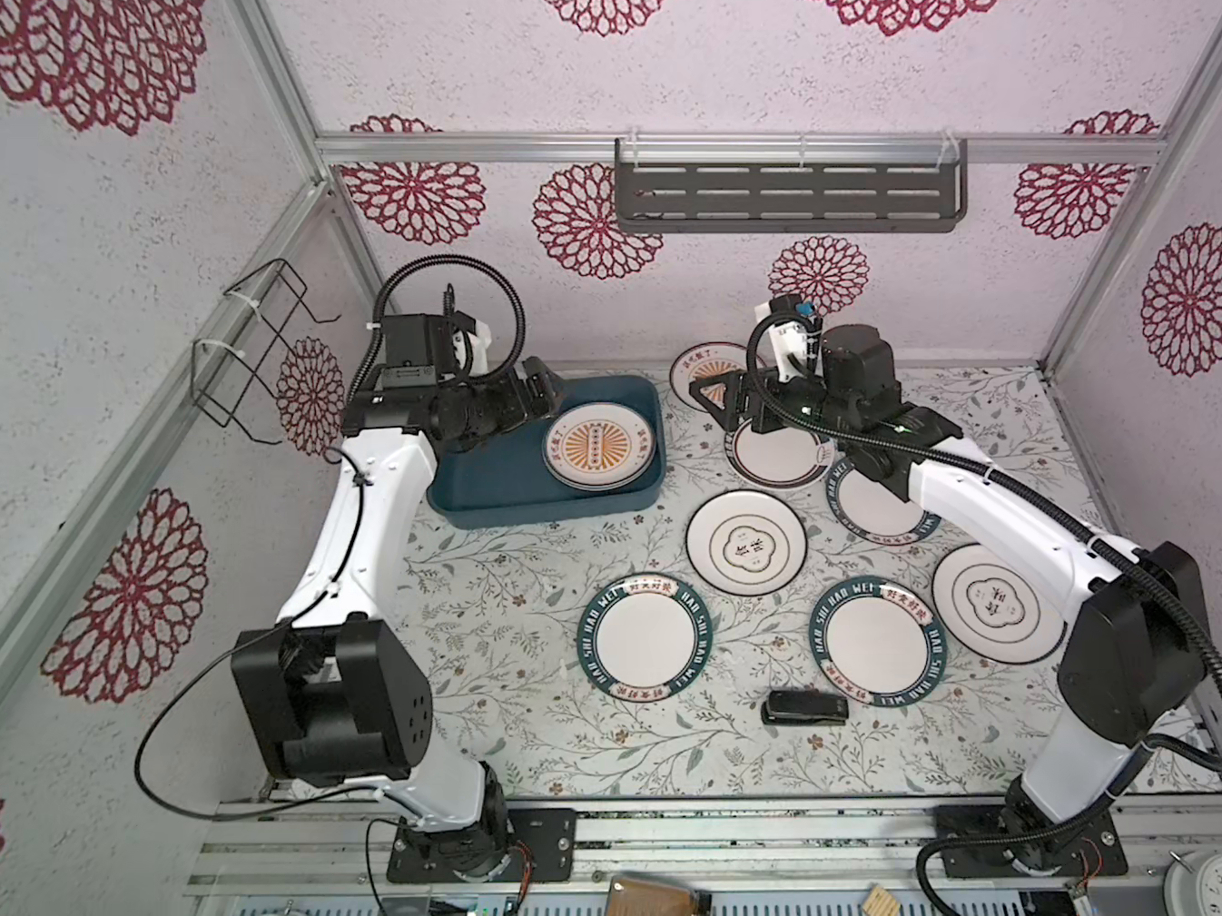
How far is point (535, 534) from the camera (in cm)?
102.0
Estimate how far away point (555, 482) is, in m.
1.055
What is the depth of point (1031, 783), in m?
0.651
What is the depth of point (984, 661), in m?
0.888
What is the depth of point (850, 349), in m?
0.628
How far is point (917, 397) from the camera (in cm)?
120.7
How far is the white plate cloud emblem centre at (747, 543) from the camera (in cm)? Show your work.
Edge pixels: (684, 543), (810, 543)
Real span ~ 18.6 cm
Span in pixels = 810 - 684 = 126 px
Focal length ~ 680 px
Distance = focal length * real span / span in pixels = 680 * 18.6 / 126 = 100.4 cm
